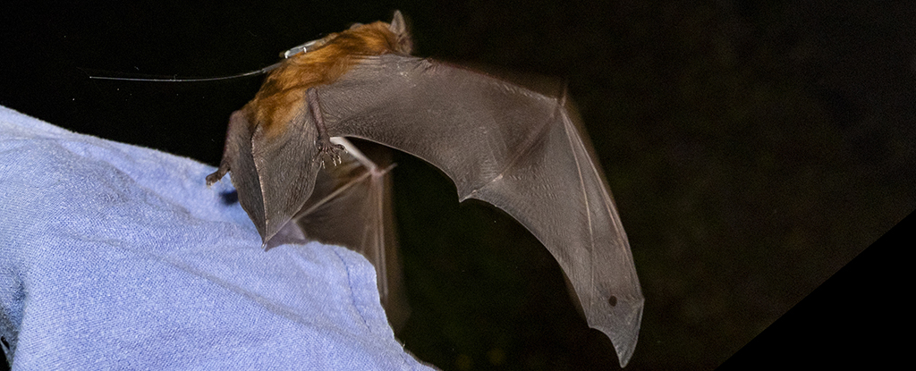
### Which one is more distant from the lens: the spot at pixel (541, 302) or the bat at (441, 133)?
spot at pixel (541, 302)

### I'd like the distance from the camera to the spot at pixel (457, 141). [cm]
17.7

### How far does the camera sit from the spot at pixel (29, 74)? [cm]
19.8

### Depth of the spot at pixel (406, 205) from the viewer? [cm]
24.8

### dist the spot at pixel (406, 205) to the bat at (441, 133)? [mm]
76

